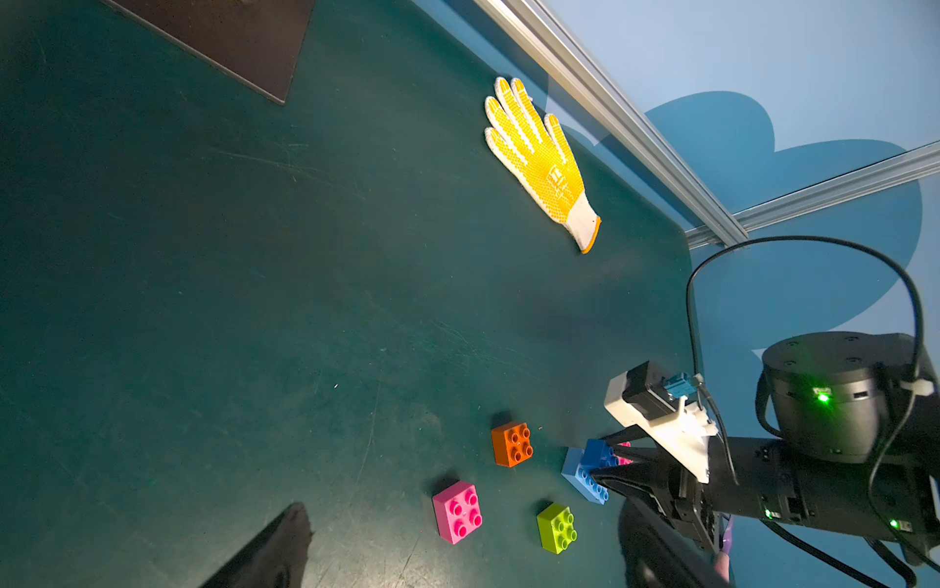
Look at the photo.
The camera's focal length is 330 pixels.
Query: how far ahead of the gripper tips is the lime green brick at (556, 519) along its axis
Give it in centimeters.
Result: ~14 cm.
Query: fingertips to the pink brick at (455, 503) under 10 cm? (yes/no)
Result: No.
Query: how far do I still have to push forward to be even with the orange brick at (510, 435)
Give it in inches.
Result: ~6 in.
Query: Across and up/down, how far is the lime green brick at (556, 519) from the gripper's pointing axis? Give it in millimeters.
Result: Right 91 mm, down 238 mm.
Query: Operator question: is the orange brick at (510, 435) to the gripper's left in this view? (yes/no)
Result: No.
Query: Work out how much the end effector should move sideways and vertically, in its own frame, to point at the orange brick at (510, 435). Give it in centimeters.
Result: Right 4 cm, down 15 cm.
